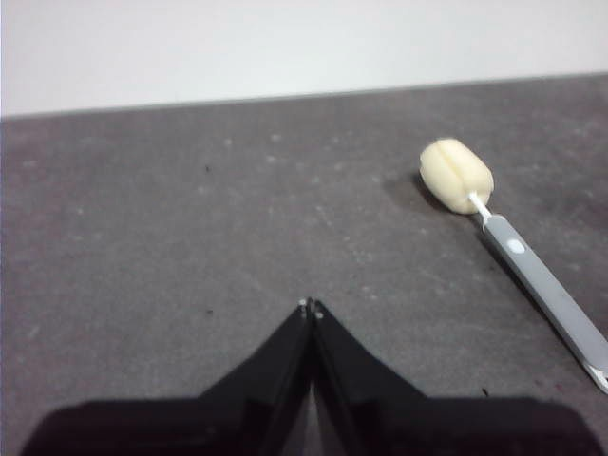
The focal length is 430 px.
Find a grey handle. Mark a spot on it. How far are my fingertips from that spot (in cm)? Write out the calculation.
Where the fingertips would meet: at (310, 315), depth: about 13.3 cm
Grey handle: at (585, 341), depth: about 26.4 cm
Forward = object depth - fingertip depth = 26.4 - 13.3 = 13.1 cm
Right of the fingertips: about 16.7 cm
Down from the fingertips: about 4.2 cm
Straight-line distance = sqrt(forward^2 + right^2 + down^2) = sqrt(13.1^2 + 16.7^2 + 4.2^2) = 21.6 cm
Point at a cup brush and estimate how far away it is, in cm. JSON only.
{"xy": [454, 175], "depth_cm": 40.1}
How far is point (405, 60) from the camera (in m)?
0.756
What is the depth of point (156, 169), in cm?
49.9
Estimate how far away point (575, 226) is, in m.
0.391
